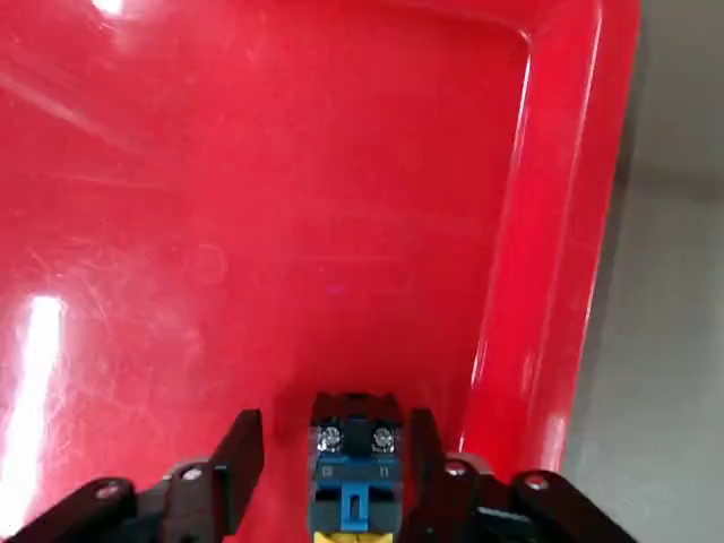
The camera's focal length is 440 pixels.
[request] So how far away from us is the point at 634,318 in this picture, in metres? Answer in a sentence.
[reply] The distance from the camera to the point at 634,318 is 0.174 metres.
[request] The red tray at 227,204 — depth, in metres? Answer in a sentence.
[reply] The range from the camera to the red tray at 227,204 is 0.165 metres.
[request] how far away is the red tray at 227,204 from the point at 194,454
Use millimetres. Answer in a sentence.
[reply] The direct distance between the point at 194,454 and the red tray at 227,204 works out to 95 millimetres.
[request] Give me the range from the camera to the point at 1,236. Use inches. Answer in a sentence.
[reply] Seen from the camera, the point at 1,236 lies at a depth of 6.3 inches.
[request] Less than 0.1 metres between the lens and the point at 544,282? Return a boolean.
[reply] false
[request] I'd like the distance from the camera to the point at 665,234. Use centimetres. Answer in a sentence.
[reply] The estimated depth of the point at 665,234 from the camera is 17.5 centimetres.
